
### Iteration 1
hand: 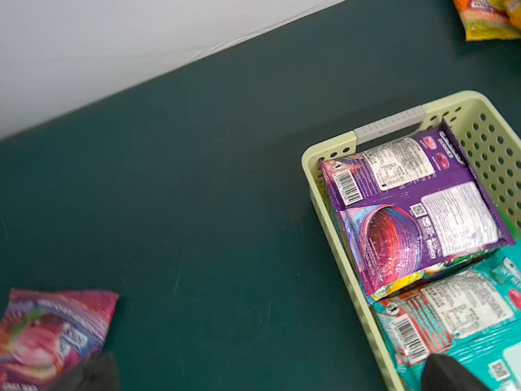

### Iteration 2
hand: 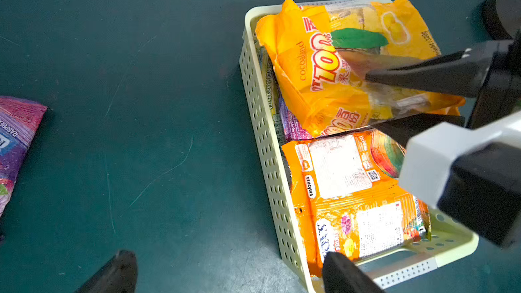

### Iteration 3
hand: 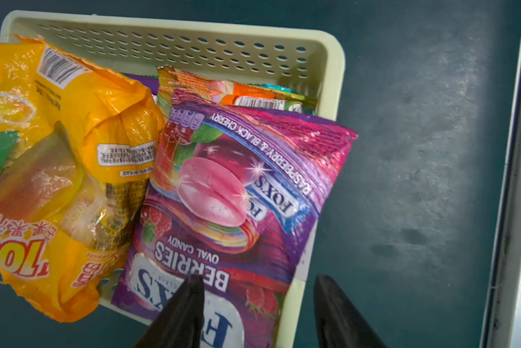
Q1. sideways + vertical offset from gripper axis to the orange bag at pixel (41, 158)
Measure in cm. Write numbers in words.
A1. Fourteen centimetres left and two centimetres up

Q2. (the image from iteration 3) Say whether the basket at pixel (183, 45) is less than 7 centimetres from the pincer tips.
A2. No

